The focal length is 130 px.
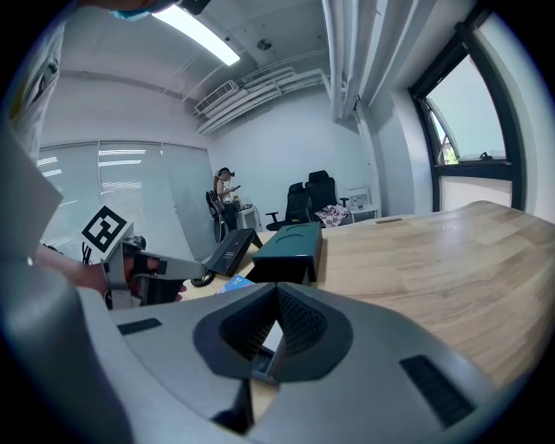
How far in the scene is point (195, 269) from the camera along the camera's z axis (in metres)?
0.166

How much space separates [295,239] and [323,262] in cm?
10.0

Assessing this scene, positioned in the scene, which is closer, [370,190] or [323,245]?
[323,245]

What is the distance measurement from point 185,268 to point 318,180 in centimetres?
234.8

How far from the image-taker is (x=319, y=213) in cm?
203.2

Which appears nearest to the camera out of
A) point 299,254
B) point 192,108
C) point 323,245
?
point 299,254

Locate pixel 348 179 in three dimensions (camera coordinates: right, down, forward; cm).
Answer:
(124.6, -71.7, 210.9)

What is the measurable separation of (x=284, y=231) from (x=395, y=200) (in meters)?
1.932

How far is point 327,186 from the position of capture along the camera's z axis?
2179mm

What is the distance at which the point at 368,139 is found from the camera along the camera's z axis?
4.768ft

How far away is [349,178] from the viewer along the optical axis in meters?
2.100

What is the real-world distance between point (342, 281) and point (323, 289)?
0.142 ft

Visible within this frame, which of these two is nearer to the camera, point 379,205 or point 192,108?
point 379,205

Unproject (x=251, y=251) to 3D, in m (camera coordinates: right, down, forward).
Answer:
(-0.107, 0.130, 0.508)

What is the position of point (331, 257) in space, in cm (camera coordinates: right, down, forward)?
(15.1, 10.8, 34.5)

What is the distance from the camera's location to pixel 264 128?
2.383 metres

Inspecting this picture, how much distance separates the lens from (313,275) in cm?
26.3

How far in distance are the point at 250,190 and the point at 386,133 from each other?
8.483ft

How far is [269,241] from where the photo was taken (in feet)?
1.279

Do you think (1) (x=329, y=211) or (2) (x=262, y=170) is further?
(2) (x=262, y=170)

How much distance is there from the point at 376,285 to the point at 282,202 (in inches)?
97.21

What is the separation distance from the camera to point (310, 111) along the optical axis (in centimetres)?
202.1

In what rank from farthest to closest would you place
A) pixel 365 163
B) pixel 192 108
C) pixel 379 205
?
pixel 192 108
pixel 365 163
pixel 379 205
